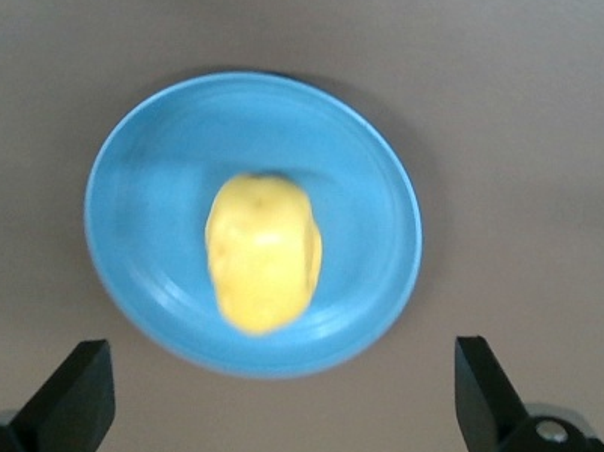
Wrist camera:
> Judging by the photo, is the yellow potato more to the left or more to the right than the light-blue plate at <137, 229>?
Right
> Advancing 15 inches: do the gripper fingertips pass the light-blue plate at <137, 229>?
Yes
